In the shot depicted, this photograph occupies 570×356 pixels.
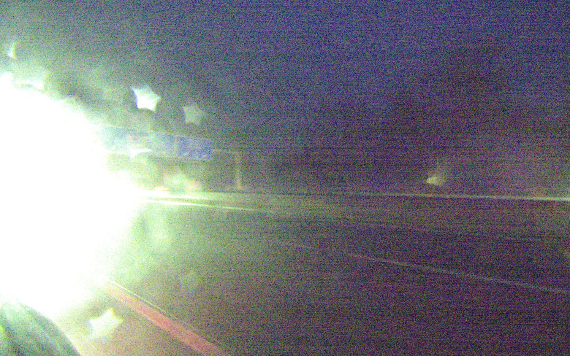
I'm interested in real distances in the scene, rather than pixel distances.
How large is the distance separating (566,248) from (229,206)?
12.8m

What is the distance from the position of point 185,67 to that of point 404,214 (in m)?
9.80

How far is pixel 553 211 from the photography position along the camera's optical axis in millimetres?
7505

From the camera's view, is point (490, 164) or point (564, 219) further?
point (490, 164)

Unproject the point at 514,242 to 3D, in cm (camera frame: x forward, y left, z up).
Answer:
(671, -530, -144)

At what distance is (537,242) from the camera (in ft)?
22.5

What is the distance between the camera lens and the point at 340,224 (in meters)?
10.4

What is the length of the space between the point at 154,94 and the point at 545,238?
8.95m

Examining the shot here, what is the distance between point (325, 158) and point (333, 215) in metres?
47.9

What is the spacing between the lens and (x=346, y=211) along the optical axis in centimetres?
1119

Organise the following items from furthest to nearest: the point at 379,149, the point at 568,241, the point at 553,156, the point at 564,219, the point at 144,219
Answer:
the point at 379,149
the point at 553,156
the point at 144,219
the point at 564,219
the point at 568,241

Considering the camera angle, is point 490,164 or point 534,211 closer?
point 534,211

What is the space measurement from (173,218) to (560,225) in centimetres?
1219

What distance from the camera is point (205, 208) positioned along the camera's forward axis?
16149mm

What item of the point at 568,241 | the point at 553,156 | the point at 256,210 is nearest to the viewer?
the point at 568,241

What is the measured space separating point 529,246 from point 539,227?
1.80 m

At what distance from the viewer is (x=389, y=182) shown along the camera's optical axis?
2181 inches

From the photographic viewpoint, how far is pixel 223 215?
1251cm

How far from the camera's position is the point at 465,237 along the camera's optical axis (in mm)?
7281

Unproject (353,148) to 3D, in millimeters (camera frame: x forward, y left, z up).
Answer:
(47968, -11752, 4551)

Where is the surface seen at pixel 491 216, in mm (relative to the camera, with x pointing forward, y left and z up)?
(8264, -5890, -1072)

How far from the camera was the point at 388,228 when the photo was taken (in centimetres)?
973

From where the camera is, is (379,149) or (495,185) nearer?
(495,185)
